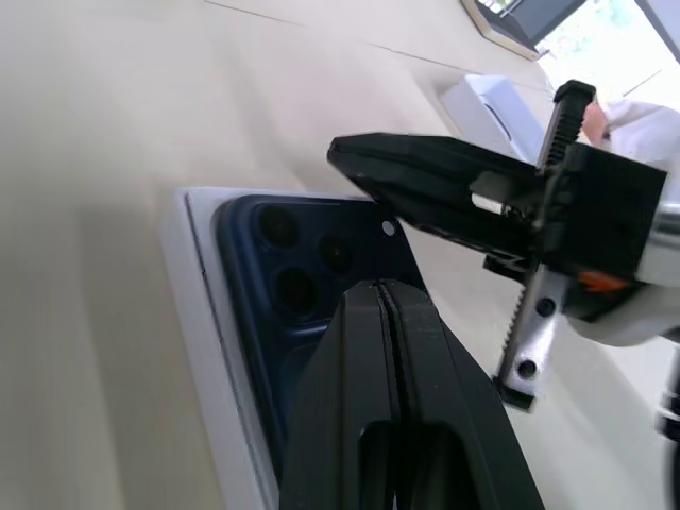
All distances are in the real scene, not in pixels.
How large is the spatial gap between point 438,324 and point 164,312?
0.234 ft

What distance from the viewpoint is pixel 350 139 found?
0.153 meters

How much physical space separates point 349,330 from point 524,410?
7.7 cm

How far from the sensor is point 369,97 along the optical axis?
23.2 centimetres

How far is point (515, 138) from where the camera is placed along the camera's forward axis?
348mm

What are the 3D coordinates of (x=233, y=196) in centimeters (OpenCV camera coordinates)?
(-3.1, -1.8, 12.2)

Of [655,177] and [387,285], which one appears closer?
[387,285]

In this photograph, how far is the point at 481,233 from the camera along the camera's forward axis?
145mm

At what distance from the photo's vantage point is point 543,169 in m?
0.141

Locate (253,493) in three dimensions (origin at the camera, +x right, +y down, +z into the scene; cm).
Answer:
(-2.0, 5.4, 9.3)

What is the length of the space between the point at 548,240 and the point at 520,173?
0.088ft

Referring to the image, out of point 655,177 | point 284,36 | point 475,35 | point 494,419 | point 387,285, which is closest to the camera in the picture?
point 494,419

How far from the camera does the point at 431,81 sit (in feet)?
0.996

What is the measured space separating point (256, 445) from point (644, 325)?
124 millimetres

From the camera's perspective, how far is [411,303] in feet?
0.262

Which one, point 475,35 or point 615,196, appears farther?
point 475,35

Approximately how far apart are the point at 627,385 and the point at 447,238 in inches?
8.60

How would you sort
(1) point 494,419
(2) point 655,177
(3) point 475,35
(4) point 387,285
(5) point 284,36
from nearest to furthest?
(1) point 494,419
(4) point 387,285
(2) point 655,177
(5) point 284,36
(3) point 475,35

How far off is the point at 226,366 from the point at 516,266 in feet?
0.360

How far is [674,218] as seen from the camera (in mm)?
118

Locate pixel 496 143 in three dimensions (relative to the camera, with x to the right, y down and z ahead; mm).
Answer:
(110, -79, 291)

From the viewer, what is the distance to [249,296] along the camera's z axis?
0.106 m

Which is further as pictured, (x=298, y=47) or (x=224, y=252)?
(x=298, y=47)
